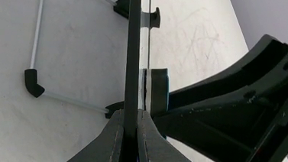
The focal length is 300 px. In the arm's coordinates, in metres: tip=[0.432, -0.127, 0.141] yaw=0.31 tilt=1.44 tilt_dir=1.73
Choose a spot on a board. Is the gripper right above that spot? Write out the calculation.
Board: pixel (137, 9)
Spot straight below the gripper: (7, 158)
Error right in the picture ≈ -0.018 m (as if seen from straight overhead; perspective puts the point's pixel right of the landing spot)
Error up in the picture ≈ 0.046 m
Picture right, in the arm's axes = (cos(yaw), sin(yaw)) = (cos(0.31), sin(0.31)) = (0.952, 0.305)
Picture up, in the arm's axes = (-sin(yaw), cos(yaw)) = (-0.305, 0.952)
Move = error right × picture right + error up × picture up = -0.018 × (0.952, 0.305) + 0.046 × (-0.305, 0.952) = (-0.031, 0.038) m
Target = tip + move = (0.432, -0.127) + (-0.031, 0.038) = (0.401, -0.089) m
Length of the move = √((-0.031)² + 0.038²) = 0.049 m
Lined up (within 0.02 m)? 0.049 ≥ 0.02, so no
